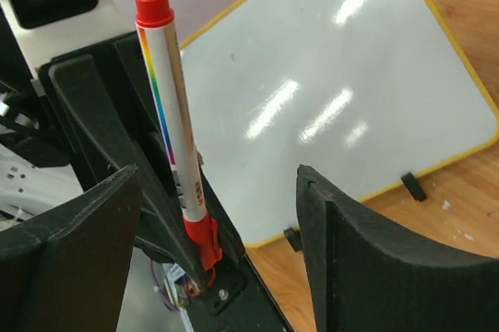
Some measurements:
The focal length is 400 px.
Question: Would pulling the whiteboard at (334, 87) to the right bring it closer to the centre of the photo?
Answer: No.

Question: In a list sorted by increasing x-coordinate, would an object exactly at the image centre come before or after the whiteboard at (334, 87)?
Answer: Before.

